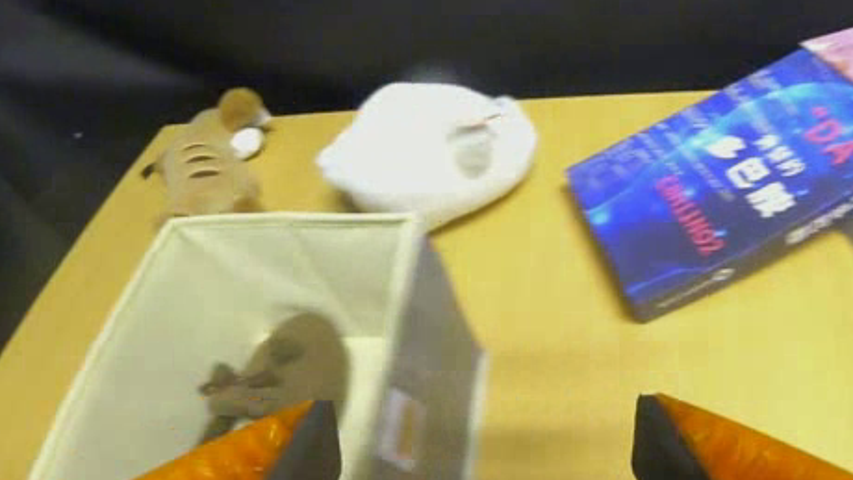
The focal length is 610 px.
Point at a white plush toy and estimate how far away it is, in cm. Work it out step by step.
Position in the image: (434, 151)
Edges: (341, 131), (523, 177)
Span in the image = √((523 − 341)² + (177 − 131)²) = 188 px
Real span ≈ 16.7 cm
Distance = focal length × real span / span in the image = 610 × 16.7 / 188 = 54.2 cm
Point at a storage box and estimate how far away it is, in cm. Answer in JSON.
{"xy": [236, 271], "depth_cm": 41.2}
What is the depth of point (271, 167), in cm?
73.8
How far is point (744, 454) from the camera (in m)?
0.10
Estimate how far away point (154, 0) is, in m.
0.74
